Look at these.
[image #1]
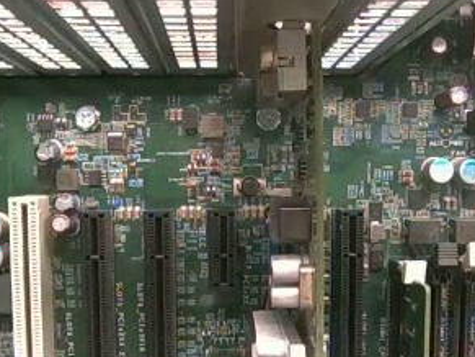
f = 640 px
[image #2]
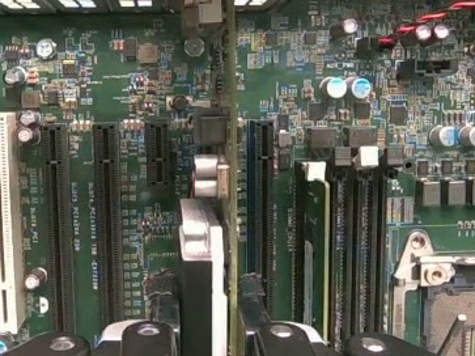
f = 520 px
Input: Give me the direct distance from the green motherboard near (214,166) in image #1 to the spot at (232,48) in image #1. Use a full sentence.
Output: The vector from the green motherboard near (214,166) in image #1 to the spot at (232,48) in image #1 has a length of 2.0 inches.
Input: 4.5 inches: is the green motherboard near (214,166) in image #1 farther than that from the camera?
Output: yes
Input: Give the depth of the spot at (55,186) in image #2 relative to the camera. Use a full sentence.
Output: The camera is separated from the spot at (55,186) in image #2 by 7.9 inches.
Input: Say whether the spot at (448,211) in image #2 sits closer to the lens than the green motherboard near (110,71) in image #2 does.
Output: no
